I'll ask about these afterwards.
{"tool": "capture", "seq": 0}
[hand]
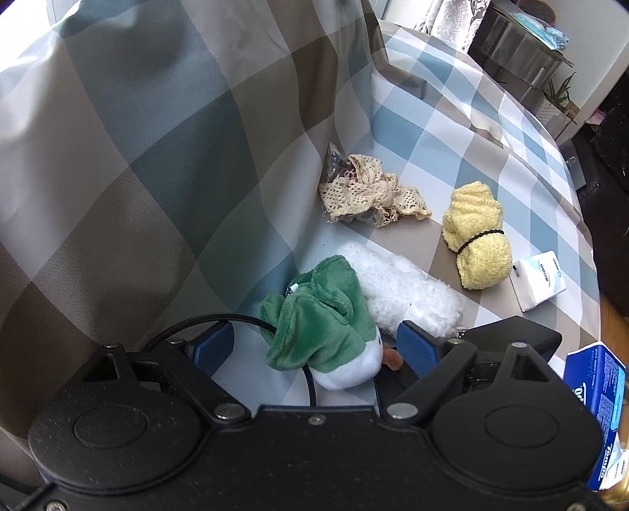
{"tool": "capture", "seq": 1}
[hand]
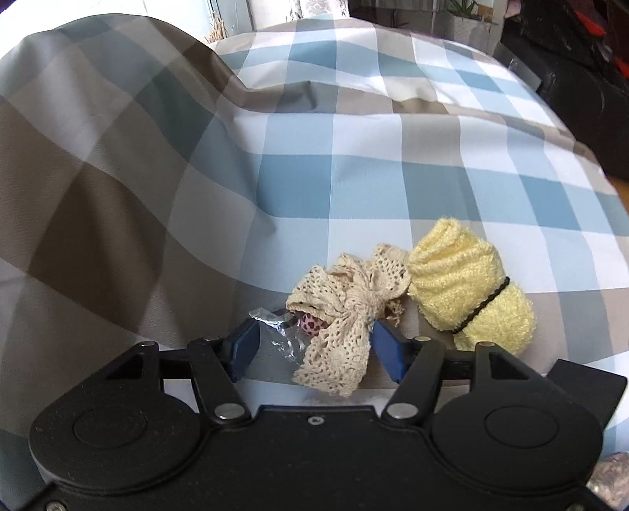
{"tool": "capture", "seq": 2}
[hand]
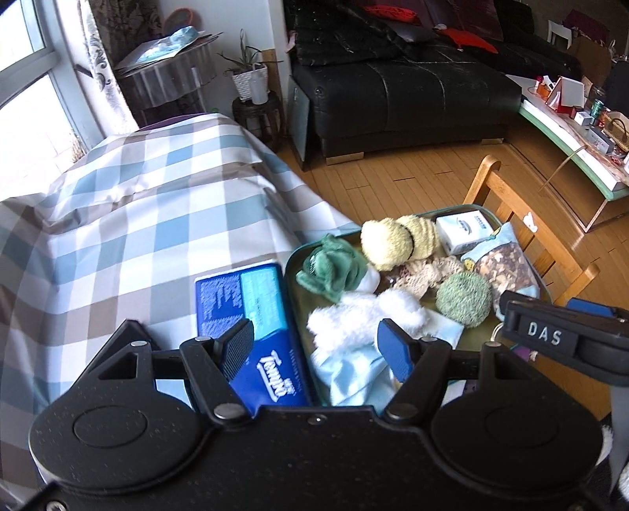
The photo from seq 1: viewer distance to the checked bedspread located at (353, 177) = 23.3 cm
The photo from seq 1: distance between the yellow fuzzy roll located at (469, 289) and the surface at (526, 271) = 9.6 cm
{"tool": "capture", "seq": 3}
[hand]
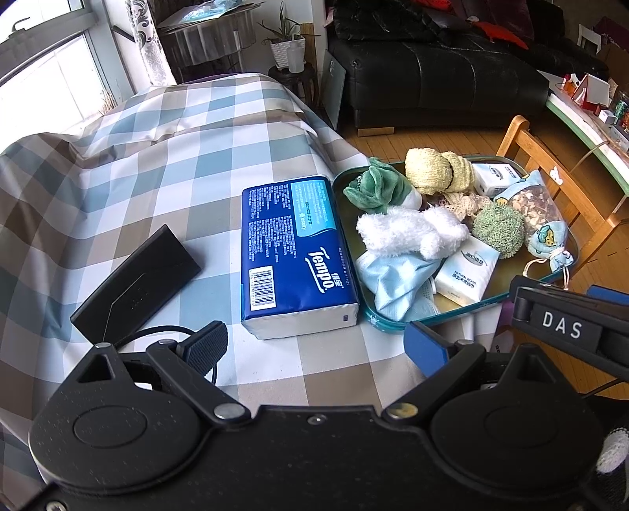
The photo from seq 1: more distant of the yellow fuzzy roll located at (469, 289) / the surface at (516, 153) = the surface at (516, 153)
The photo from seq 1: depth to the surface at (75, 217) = 9.3 cm
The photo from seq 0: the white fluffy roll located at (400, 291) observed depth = 19.1 cm
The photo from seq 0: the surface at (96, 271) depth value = 8.6 cm
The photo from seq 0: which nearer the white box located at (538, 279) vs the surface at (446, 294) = the surface at (446, 294)
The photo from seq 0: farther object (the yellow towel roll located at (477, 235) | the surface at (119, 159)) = the yellow towel roll located at (477, 235)
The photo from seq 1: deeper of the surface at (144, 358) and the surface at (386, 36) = the surface at (386, 36)
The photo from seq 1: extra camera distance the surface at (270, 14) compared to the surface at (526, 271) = 58.9 cm
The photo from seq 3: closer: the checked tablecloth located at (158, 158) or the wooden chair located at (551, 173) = the wooden chair
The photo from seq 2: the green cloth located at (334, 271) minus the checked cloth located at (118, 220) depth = -15.1 cm
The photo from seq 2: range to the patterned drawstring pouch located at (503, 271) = 27.0 cm
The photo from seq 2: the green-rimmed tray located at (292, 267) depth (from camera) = 32.3 cm
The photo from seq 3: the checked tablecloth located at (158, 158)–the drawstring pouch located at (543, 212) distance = 58.3 cm
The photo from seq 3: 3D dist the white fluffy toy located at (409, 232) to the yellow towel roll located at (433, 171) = 8.9 cm
